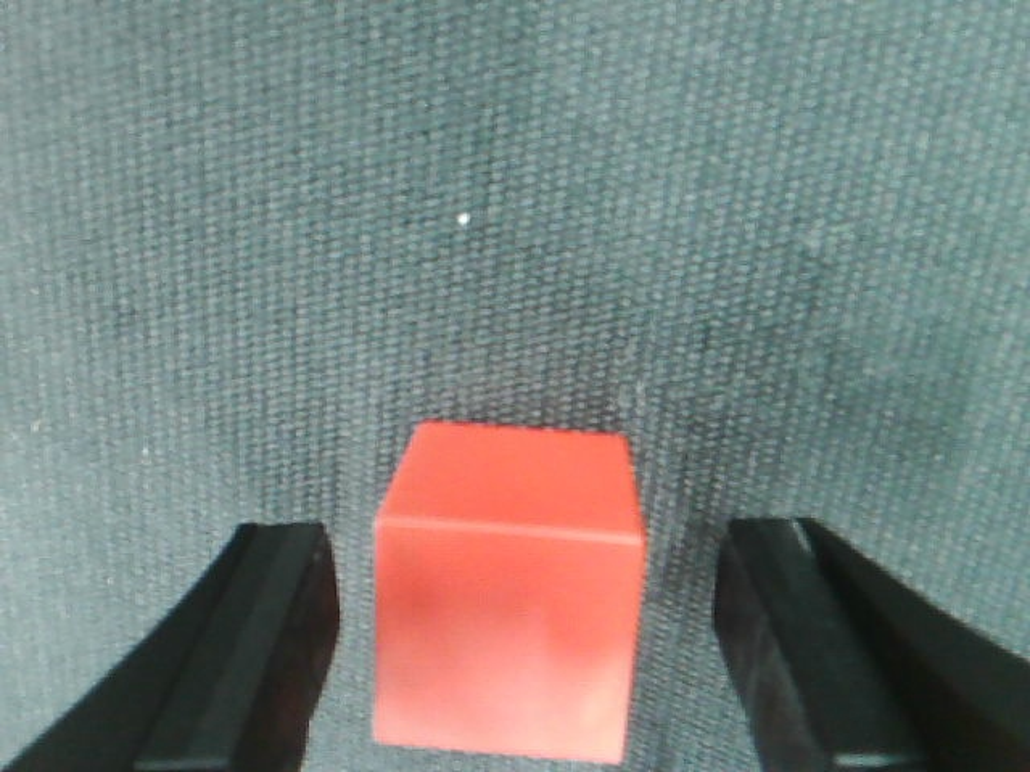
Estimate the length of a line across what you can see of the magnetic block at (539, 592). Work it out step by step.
Physical size ≈ 3.3 cm
Opposite edges: (376, 581), (641, 600)
Size in the image = √((641 − 376)² + (600 − 581)²) = 266 px
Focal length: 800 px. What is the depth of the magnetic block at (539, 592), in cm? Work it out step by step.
Distance from the camera = focal length × physical size / size in the image = 800 × 3.3 / 266 = 9.9 cm
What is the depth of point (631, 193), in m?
0.114
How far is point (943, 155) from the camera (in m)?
0.109
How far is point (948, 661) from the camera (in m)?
0.075
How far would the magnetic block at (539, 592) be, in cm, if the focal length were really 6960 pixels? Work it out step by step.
Distance from the camera = focal length × physical size / size in the image = 6960 × 3.3 / 266 = 86.3 cm
